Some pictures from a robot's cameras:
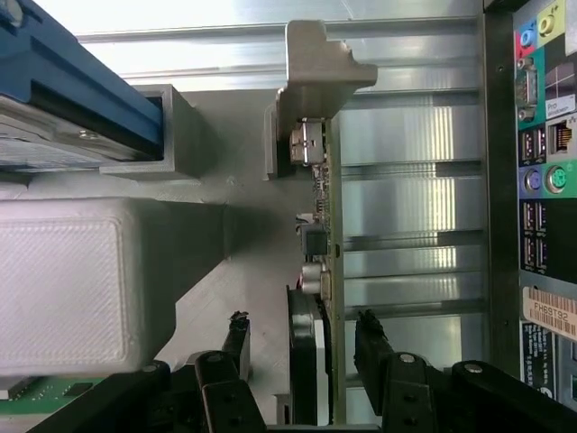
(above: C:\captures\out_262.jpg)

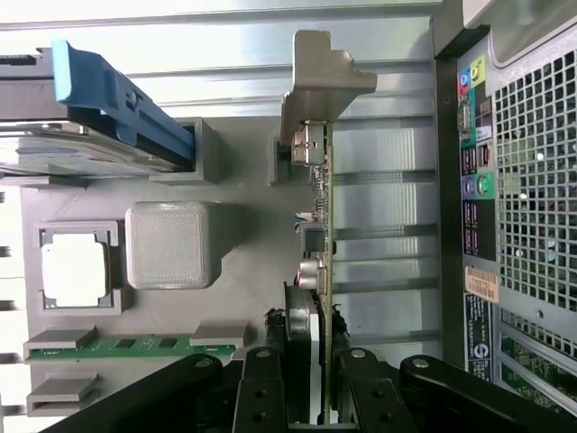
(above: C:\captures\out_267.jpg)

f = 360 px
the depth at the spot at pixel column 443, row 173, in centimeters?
24.1 centimetres
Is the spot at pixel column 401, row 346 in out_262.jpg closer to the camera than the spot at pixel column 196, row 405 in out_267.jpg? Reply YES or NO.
NO
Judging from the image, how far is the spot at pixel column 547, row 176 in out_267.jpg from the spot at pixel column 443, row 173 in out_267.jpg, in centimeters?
8.0 centimetres
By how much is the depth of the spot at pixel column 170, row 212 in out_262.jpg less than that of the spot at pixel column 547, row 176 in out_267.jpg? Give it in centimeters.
8.8 centimetres
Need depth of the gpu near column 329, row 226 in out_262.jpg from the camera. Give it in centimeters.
11.9 centimetres
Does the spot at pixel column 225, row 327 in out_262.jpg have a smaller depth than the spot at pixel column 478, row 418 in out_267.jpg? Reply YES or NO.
NO
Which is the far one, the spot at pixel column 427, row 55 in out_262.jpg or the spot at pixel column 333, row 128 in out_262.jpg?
the spot at pixel column 427, row 55 in out_262.jpg
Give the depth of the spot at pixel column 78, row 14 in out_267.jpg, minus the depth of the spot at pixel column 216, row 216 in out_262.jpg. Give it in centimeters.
8.0 centimetres
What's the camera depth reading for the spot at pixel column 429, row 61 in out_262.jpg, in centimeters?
19.7 centimetres
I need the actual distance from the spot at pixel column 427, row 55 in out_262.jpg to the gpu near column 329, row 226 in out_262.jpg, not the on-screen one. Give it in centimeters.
13.8 centimetres
